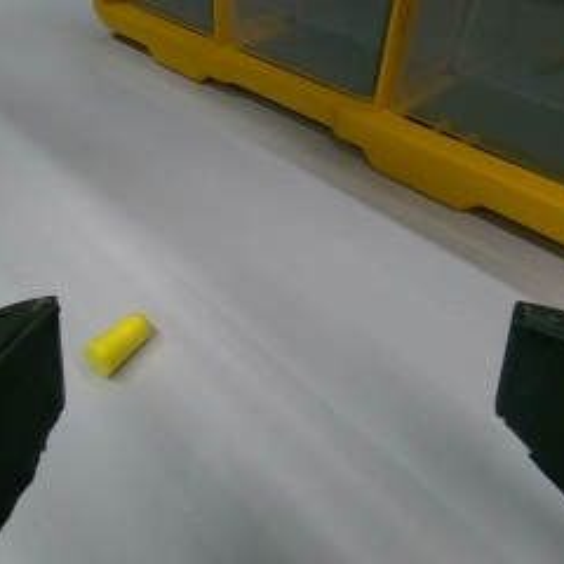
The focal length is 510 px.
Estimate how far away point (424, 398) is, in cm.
16.5
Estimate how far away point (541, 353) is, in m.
0.085
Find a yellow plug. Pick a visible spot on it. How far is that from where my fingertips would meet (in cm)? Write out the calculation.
Where the fingertips would meet: pixel (270, 311), depth ≈ 11.2 cm
Yellow plug: pixel (118, 344), depth ≈ 17.0 cm
Ahead = object depth - fingertip depth = 17.0 - 11.2 = 5.8 cm
Right of the fingertips ≈ -4.6 cm
Down from the fingertips ≈ 1.4 cm
Straight-line distance = √(ahead² + right² + down²) = √(5.8² + (-4.6)² + 1.4²) = 7.5 cm
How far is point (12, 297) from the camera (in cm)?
20.0
